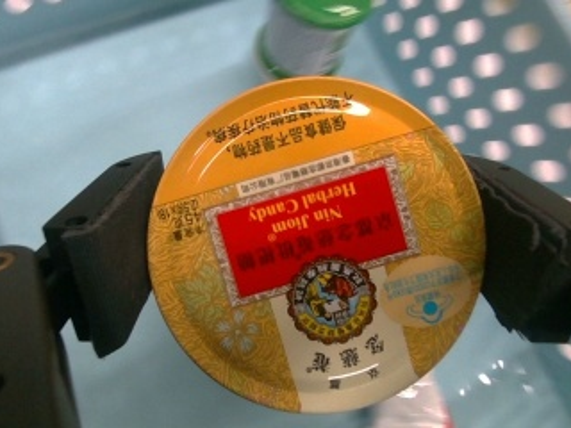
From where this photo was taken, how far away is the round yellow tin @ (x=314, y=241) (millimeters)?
73 mm.
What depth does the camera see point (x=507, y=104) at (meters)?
0.145 m.
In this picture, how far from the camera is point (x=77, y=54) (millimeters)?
171 mm.
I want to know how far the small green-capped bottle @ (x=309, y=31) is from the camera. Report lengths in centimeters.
14.1 cm.
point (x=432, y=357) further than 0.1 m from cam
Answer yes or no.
No.
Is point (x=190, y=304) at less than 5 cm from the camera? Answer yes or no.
No.
